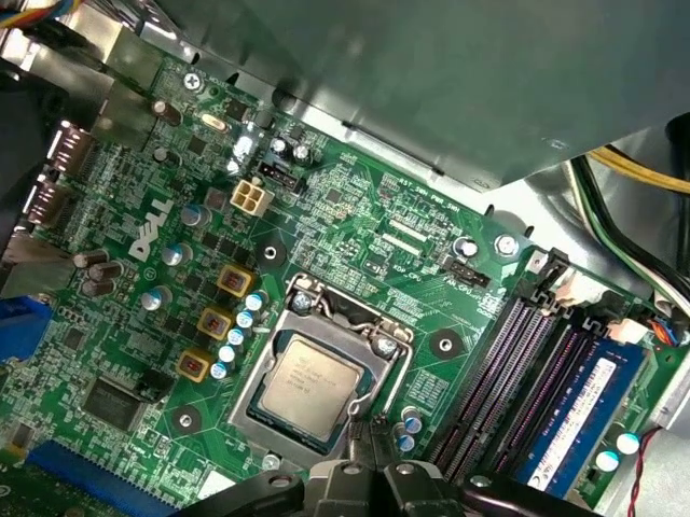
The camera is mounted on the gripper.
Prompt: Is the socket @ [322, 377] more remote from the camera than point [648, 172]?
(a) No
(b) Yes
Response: b

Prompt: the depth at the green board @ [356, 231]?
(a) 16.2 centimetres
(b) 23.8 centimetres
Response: a

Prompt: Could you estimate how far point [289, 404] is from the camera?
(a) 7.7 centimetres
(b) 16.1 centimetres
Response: b

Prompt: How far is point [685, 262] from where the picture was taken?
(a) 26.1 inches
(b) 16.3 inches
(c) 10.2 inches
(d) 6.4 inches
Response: d

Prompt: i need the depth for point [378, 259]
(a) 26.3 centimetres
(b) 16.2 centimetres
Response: b

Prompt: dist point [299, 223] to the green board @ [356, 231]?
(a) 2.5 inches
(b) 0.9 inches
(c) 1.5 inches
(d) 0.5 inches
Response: b

